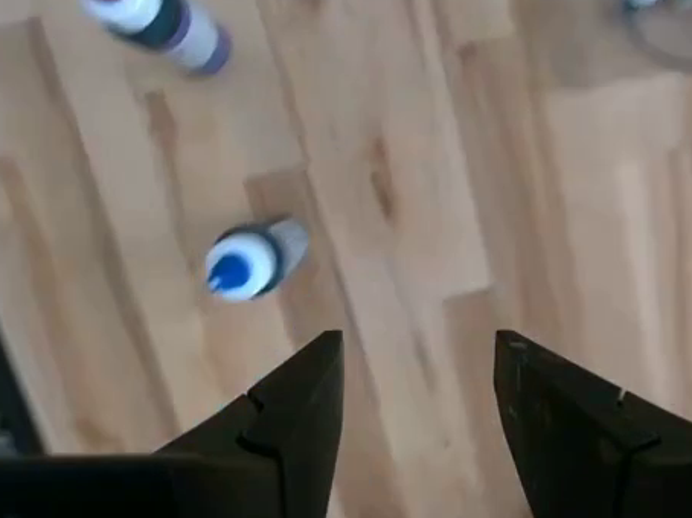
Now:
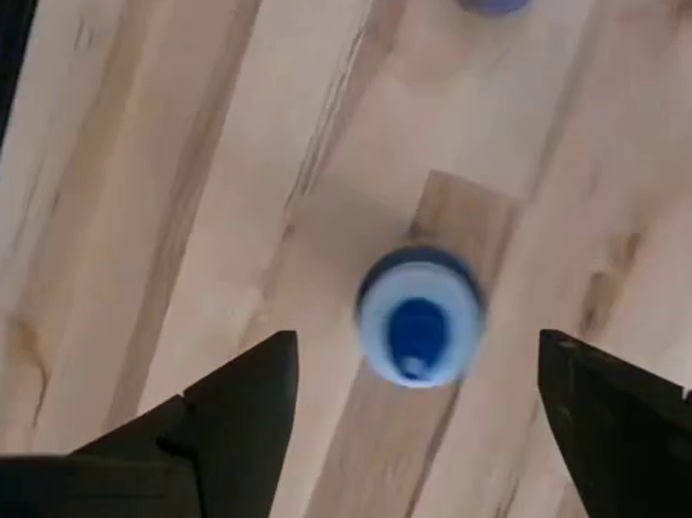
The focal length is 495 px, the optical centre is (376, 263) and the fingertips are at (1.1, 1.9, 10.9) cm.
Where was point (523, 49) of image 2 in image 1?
[243, 81]
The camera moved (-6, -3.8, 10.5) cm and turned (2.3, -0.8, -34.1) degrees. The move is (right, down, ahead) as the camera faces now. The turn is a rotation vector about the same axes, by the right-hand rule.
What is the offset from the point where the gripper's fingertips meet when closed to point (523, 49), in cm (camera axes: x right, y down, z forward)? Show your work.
Same point in image 1: (243, 81)
Lens distortion: small
Without the rotation = (243, 81) rotated by (-2.3, 0.8, 34.1) degrees = (369, 62)
Parallax in x = 369 − 523 = -154 px
Pixels from centre = 369 − 376 = -7 px
Depth = (focal length × move right − pixels from centre × move ahead) / parallax = (495 × (-6) − (-7) × 10.5) / (-154) = (-2970 − (-73.5)) / (-154) = -2896.5 / (-154) = 18.8 cm
Right of the camera = (x − centre x) × depth / focal length = (523 − 376) × 18.8 / 495 = 5.6 cm
Down from the camera = (y − centre y) × depth / focal length = (49 − 263) × 18.8 / 495 = -8.1 cm
From the fingertips = (right, down, depth) − fingertips = (5.6, -8.1, 18.8) − (1.1, 1.9, 10.9) = (4.5, -10.0, 7.9) cm
Between the fingers? no
